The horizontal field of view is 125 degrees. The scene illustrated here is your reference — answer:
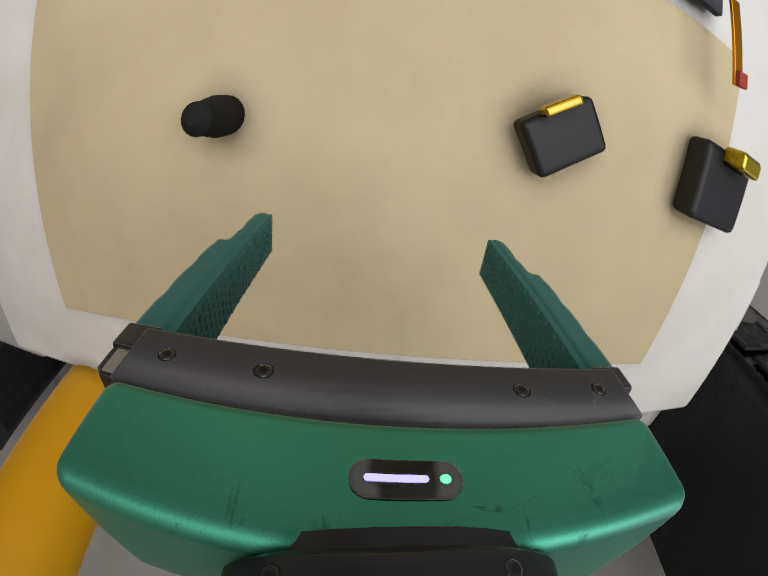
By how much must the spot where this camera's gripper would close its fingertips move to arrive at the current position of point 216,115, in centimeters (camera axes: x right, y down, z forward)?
(-15.8, -13.9, 7.6)

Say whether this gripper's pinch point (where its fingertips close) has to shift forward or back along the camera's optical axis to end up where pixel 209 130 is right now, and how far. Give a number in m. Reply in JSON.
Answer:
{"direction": "forward", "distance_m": 0.076}

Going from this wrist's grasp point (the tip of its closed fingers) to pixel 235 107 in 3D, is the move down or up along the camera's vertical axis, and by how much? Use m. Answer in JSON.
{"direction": "up", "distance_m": 0.164}

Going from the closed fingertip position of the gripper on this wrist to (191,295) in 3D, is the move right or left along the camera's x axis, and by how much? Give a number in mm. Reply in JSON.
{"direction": "left", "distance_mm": 64}

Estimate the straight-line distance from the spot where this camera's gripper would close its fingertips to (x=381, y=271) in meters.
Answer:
0.236

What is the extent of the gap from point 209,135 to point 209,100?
0.119 feet

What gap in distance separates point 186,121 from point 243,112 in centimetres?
8.5

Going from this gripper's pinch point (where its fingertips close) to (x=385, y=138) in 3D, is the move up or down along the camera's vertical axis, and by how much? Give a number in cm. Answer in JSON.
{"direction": "up", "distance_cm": 13.8}

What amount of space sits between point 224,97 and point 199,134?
0.189 ft

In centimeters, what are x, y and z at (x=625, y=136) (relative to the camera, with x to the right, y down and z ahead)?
(31.3, -19.6, 35.2)

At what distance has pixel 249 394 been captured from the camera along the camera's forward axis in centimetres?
6.4

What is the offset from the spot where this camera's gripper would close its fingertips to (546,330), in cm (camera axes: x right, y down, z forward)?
(6.7, 4.3, -7.8)

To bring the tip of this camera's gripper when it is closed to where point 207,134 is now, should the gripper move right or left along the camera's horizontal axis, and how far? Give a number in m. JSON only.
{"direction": "left", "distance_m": 0.171}

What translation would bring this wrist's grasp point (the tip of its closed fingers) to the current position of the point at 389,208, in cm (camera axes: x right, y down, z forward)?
(0.9, -6.6, 19.6)

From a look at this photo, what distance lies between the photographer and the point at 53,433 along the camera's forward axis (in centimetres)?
38.7

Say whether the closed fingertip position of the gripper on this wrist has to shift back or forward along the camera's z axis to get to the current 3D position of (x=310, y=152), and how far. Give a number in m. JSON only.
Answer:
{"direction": "forward", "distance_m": 0.160}

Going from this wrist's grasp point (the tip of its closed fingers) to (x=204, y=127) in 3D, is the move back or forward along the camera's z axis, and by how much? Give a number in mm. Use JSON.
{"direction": "forward", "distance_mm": 69}

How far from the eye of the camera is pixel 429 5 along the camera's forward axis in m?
0.287

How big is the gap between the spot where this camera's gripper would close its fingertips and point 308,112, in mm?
229

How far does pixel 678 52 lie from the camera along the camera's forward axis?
282 mm
